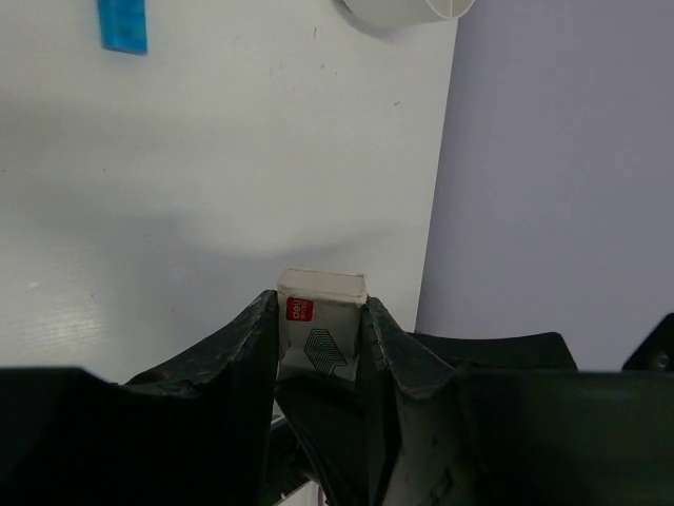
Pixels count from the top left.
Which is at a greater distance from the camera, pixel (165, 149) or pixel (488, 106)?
Pixel (488, 106).

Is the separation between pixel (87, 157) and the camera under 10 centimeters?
No.

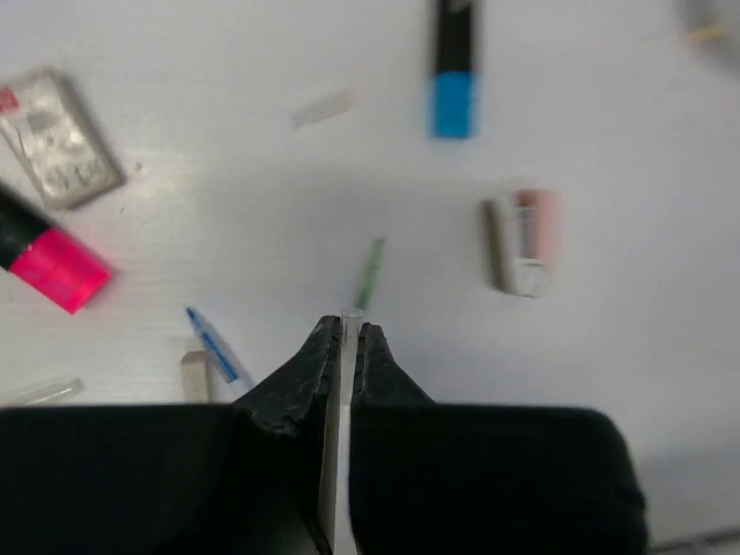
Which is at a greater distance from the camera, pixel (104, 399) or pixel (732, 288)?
Pixel (732, 288).

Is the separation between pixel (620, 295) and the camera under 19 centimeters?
No.

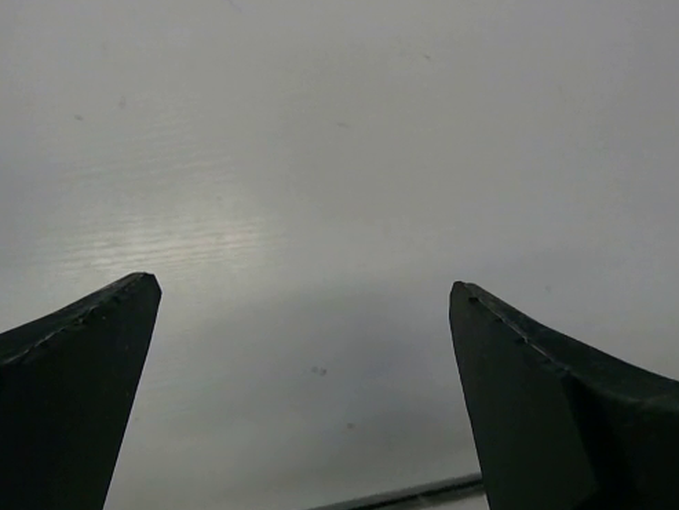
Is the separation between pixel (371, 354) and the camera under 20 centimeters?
No.

